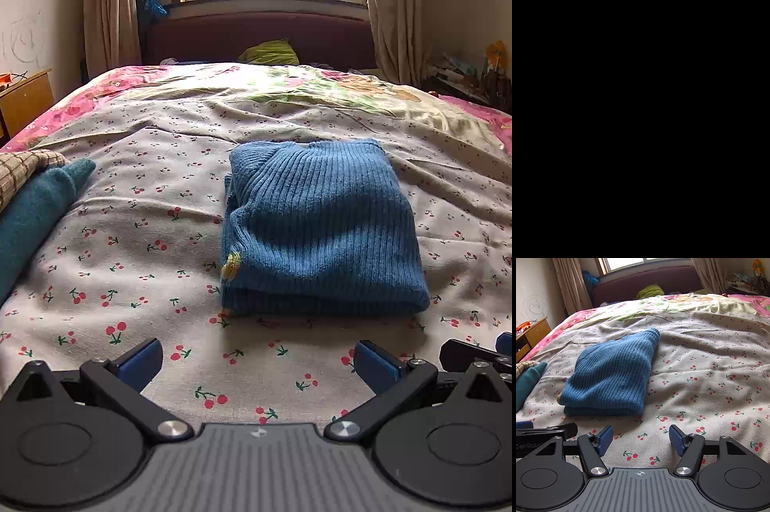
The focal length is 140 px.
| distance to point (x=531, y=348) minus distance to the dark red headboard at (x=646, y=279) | -554 millimeters. |
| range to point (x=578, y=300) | 1885 millimeters. |
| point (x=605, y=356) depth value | 288 millimeters. |
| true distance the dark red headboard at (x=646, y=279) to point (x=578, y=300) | 1104 millimeters. |
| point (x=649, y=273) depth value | 1635 millimeters. |
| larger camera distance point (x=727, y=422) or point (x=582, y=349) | Point (x=582, y=349). |
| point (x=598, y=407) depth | 226 millimeters. |
